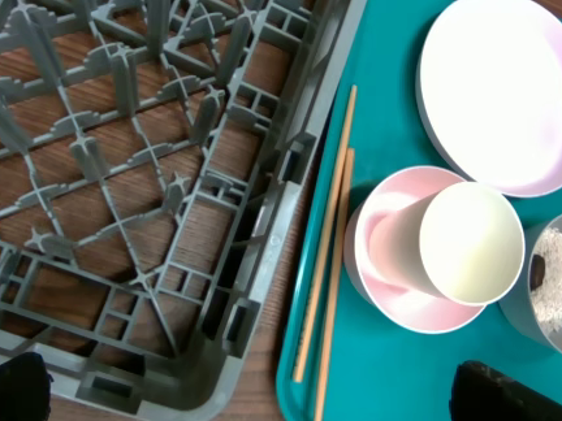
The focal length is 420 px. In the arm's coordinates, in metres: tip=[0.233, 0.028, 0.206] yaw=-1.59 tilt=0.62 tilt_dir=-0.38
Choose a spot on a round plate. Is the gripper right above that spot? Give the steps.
Round plate: pixel (506, 96)
Spot straight below the gripper: (178, 309)
Gap right in the image ~ 0.288 m
Gap up in the image ~ 0.187 m
Image right, in the arm's axes = (cos(yaw), sin(yaw)) = (cos(-1.59), sin(-1.59)) = (-0.019, -1.000)
Image up, in the arm's axes = (-sin(yaw), cos(yaw)) = (1.000, -0.019)
Move = gap right * image right + gap up * image up = 0.288 * (-0.019, -1.000) + 0.187 * (1.000, -0.019) = (0.182, -0.292) m
Goal = tip + move = (0.233, 0.028) + (0.182, -0.292) = (0.415, -0.264) m
Distance to move = sqrt(0.182**2 + (-0.292)**2) = 0.344 m
Lined up (within 0.02 m)? 0.344 >= 0.02, so no
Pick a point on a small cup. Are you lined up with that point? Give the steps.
Small cup: pixel (446, 246)
Spot straight below the gripper: (178, 309)
Gap right in the image ~ 0.156 m
Gap up in the image ~ 0.042 m
Image right, in the arm's axes = (cos(yaw), sin(yaw)) = (cos(-1.59), sin(-1.59)) = (-0.019, -1.000)
Image up, in the arm's axes = (-sin(yaw), cos(yaw)) = (1.000, -0.019)
Move = gap right * image right + gap up * image up = 0.156 * (-0.019, -1.000) + 0.042 * (1.000, -0.019) = (0.039, -0.157) m
Goal = tip + move = (0.233, 0.028) + (0.039, -0.157) = (0.272, -0.129) m
Distance to move = sqrt(0.039**2 + (-0.157)**2) = 0.162 m
Lined up (within 0.02 m)? 0.162 >= 0.02, so no
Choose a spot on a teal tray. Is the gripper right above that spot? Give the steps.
Teal tray: pixel (394, 364)
Spot straight below the gripper: (178, 309)
Gap right in the image ~ 0.171 m
Gap up in the image ~ -0.046 m
Image right, in the arm's axes = (cos(yaw), sin(yaw)) = (cos(-1.59), sin(-1.59)) = (-0.019, -1.000)
Image up, in the arm's axes = (-sin(yaw), cos(yaw)) = (1.000, -0.019)
Move = gap right * image right + gap up * image up = 0.171 * (-0.019, -1.000) + (-0.046) * (1.000, -0.019) = (-0.049, -0.170) m
Goal = tip + move = (0.233, 0.028) + (-0.049, -0.170) = (0.184, -0.142) m
Distance to move = sqrt((-0.049)**2 + (-0.170)**2) = 0.177 m
Lined up (within 0.02 m)? 0.177 >= 0.02, so no
